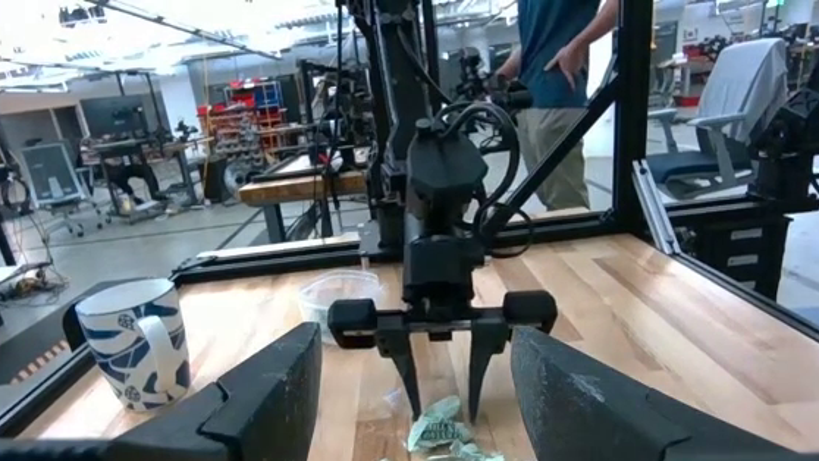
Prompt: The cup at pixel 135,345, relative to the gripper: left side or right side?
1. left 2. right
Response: 1

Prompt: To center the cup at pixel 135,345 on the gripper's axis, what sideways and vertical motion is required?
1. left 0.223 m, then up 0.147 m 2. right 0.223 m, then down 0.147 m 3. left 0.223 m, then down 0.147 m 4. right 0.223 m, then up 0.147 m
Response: 3

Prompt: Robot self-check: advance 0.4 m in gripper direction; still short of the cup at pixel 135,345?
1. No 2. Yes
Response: 1

